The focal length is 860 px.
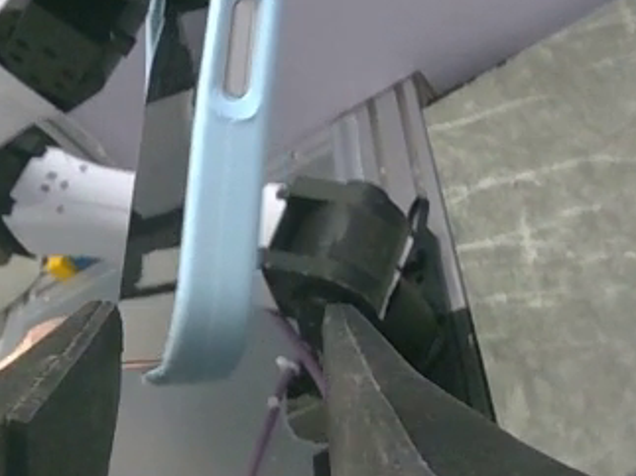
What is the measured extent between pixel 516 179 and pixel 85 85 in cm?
35.7

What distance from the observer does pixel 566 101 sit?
65.6cm

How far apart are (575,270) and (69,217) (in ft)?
1.073

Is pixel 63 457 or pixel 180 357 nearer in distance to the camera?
pixel 63 457

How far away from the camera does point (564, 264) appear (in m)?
0.566

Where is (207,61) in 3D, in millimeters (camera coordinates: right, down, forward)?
(-18, -28, 132)

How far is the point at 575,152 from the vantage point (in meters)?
0.619

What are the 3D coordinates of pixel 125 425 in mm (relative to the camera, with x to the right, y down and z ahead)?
(-166, 160, 723)

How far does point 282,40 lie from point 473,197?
0.230 m

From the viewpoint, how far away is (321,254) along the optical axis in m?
0.485

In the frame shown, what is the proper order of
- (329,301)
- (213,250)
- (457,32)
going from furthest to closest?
(457,32) > (329,301) > (213,250)

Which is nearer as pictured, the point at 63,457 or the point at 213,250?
the point at 63,457

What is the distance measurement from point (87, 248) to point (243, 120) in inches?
17.98

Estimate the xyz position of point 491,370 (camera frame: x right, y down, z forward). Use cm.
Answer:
(10.7, 8.3, 54.8)

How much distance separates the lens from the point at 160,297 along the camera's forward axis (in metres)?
0.153

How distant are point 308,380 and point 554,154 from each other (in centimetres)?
24.1

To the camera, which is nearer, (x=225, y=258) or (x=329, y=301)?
(x=225, y=258)

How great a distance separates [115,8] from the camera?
35.1 centimetres

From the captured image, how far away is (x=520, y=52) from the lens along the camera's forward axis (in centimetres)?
76.8

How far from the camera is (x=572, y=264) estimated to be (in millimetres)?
563

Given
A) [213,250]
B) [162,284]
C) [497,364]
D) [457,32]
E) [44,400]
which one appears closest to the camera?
[44,400]

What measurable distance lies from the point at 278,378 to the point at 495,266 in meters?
0.181

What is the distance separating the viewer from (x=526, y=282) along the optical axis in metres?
0.575
